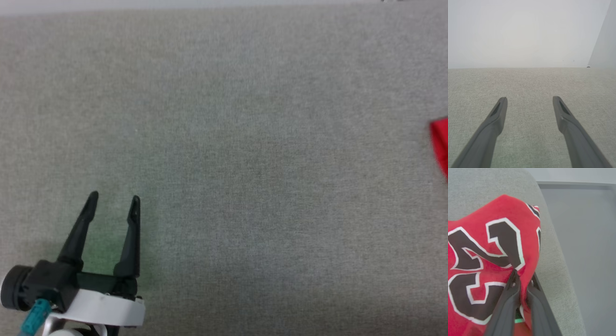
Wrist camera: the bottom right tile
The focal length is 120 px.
range delta the point at (608,310) minus the point at (484,195): 238 millimeters
lens-to-point at (506,177) distance: 283 millimeters
distance from camera to the point at (490,193): 249 millimeters
distance between the point at (450,174) and the point at (525,196): 166 millimeters
the point at (533,187) z-depth: 293 millimeters
depth reading for the point at (450,174): 242 millimeters
depth at the point at (525,196): 271 millimeters
3D distance between the point at (533,187) and the point at (506,177): 70 millimeters
